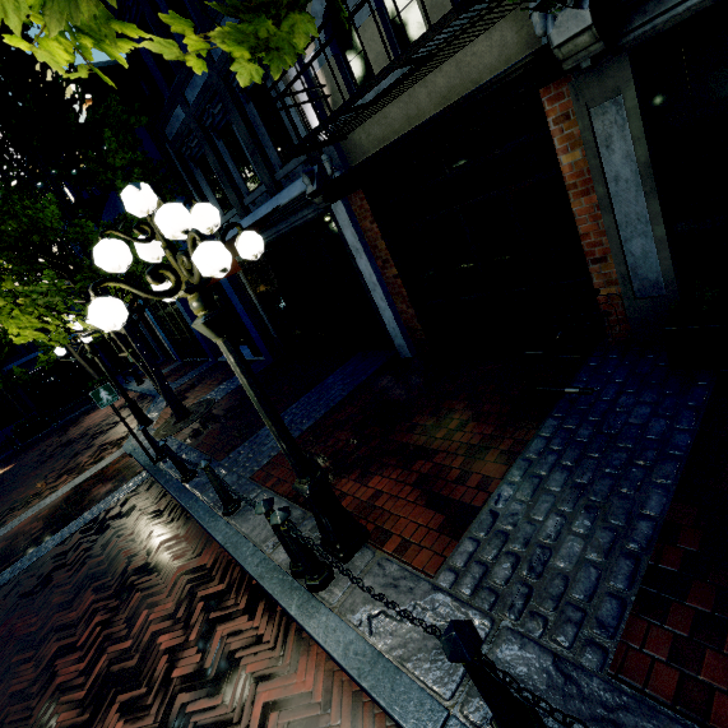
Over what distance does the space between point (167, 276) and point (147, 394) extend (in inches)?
600

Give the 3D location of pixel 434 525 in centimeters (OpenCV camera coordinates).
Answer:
(65, 152, 391)

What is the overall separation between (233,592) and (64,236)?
7.29 m

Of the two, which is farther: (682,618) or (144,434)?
(144,434)

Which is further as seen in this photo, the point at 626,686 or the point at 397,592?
the point at 397,592

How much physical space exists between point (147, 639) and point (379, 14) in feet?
26.0

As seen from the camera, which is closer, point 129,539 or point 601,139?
point 601,139

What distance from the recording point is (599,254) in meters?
4.71

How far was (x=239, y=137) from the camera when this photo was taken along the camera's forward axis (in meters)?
8.21

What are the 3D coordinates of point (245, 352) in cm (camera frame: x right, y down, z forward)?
(-434, -43, 1467)

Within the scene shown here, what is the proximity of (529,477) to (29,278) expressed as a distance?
1112cm

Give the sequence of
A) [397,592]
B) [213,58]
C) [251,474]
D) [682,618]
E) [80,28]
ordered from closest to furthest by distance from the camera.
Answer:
[80,28] < [682,618] < [397,592] < [251,474] < [213,58]

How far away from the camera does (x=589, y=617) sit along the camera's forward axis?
2.69 meters

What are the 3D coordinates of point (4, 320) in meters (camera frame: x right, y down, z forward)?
(-8.06, -0.98, 8.81)

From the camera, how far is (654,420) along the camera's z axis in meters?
3.87

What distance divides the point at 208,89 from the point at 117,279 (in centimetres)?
700

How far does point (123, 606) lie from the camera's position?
5.06 meters

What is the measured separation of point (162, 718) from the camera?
11.5 feet

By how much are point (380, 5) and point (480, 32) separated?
5.03 feet

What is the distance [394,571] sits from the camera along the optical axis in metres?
3.62

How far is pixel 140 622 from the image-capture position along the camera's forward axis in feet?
15.3

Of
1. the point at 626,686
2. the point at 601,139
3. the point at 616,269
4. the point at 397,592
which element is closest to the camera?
the point at 626,686

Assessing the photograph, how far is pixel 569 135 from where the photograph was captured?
4.25 meters
